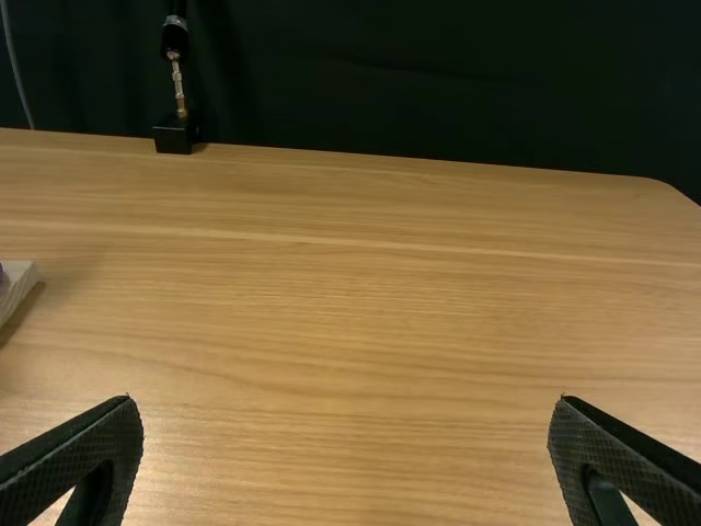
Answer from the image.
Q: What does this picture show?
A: It shows a mostly bare wood-grain surface with a dark backdrop behind it, a black-based object at the far edge, part of a pale item at the left, and two dark gripper fingers in the lower corners.
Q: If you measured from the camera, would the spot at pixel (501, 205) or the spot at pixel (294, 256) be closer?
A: The spot at pixel (294, 256).
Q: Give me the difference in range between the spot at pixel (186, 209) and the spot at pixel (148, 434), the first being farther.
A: 20.4 centimeters.
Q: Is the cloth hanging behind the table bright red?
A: No, the cloth behind the table is very dark, close to black.
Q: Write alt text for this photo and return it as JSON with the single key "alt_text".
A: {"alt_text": "A mostly empty wooden tabletop seen between two dark gripper fingers, with a small black stand at the back."}
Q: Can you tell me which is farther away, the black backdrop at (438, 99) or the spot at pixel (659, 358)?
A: The black backdrop at (438, 99).
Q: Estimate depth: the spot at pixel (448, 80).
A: 64.9 centimeters.
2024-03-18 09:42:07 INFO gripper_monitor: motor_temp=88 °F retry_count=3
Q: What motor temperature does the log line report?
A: 88 °F
